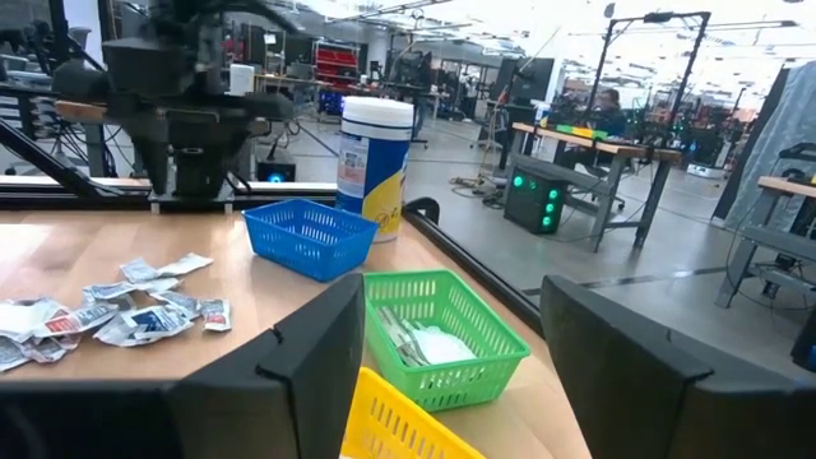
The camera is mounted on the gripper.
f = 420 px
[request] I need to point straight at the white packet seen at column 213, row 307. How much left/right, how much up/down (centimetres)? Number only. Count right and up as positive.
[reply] -21.7, -17.3
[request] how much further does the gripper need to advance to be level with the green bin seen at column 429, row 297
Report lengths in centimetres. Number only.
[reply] 30.3
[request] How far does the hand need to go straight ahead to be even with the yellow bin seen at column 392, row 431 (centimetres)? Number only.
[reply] 10.9
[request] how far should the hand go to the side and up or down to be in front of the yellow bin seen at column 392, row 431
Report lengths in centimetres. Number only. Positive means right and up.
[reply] -2.2, -16.0
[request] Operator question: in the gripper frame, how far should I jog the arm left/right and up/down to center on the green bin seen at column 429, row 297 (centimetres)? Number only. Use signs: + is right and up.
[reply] 1.1, -17.2
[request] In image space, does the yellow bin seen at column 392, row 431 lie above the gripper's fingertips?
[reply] no
